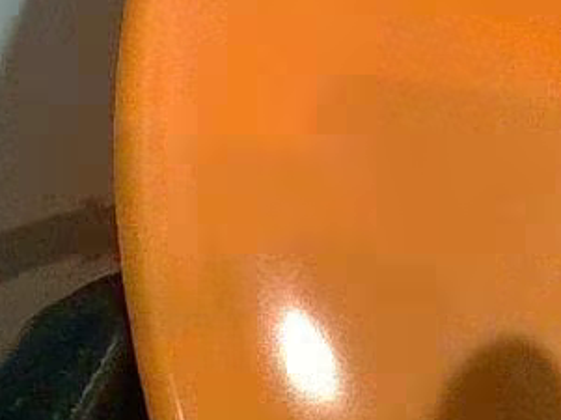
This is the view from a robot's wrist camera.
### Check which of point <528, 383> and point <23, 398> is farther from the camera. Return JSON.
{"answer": "point <528, 383>"}

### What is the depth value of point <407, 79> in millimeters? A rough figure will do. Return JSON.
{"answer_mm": 113}

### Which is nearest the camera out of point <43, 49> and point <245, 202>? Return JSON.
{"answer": "point <245, 202>"}

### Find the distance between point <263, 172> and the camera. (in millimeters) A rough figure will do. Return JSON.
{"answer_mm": 92}

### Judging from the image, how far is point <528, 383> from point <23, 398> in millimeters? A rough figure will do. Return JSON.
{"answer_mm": 67}

